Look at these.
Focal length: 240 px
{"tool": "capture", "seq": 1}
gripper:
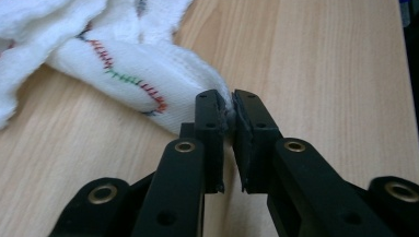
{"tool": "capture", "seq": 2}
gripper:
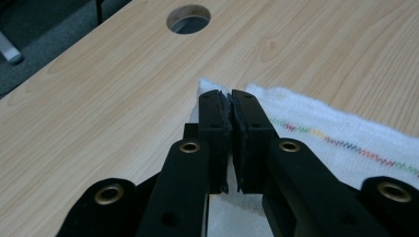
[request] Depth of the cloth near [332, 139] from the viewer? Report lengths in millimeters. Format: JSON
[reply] {"value_mm": 177}
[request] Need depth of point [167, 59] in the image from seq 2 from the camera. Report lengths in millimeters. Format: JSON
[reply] {"value_mm": 236}
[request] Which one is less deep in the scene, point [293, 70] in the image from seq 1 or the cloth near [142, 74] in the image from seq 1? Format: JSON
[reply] {"value": "cloth near [142, 74] in the image from seq 1"}
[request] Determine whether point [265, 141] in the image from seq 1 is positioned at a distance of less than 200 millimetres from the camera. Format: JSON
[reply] {"value": true}
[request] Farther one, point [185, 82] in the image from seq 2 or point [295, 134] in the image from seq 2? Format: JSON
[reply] {"value": "point [185, 82] in the image from seq 2"}
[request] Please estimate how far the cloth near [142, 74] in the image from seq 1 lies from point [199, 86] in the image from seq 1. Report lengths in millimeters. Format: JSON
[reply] {"value_mm": 28}
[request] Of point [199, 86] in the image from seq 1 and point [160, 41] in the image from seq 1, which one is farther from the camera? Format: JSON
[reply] {"value": "point [160, 41] in the image from seq 1"}
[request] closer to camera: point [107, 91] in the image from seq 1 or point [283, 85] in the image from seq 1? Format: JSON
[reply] {"value": "point [107, 91] in the image from seq 1"}
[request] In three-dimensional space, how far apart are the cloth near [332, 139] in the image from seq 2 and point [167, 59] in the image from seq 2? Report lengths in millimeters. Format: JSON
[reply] {"value_mm": 163}
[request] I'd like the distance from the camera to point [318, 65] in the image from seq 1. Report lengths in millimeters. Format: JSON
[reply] {"value_mm": 140}
